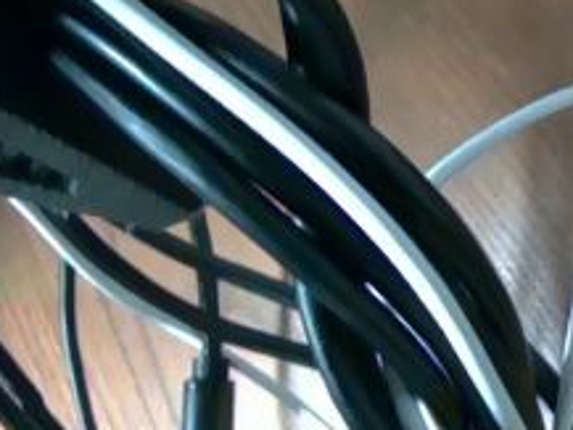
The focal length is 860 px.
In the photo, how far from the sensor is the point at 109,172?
0.363 ft

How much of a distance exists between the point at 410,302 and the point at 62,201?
4.6cm

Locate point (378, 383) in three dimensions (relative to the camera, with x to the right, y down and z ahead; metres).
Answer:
(0.013, 0.023, 0.117)

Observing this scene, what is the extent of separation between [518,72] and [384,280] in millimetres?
181

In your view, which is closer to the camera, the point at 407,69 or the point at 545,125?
the point at 545,125

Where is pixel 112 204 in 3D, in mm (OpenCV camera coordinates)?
(-22, -1, 119)

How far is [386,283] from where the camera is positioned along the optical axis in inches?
4.28

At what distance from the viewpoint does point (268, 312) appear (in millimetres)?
318

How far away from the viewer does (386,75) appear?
302 millimetres

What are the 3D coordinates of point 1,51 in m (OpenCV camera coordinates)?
(-0.030, -0.018, 0.103)

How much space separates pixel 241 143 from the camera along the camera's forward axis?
10.4 cm

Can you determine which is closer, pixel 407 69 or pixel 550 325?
pixel 550 325

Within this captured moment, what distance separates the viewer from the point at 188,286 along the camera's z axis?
1.121 ft

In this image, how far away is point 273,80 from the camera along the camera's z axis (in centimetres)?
10.3

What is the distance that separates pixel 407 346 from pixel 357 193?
0.074 ft

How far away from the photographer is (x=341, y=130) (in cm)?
10.4

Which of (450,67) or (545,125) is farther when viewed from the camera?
(450,67)

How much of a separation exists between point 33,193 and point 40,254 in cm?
30.3

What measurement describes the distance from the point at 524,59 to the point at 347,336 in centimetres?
18.1

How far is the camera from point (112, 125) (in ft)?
0.357
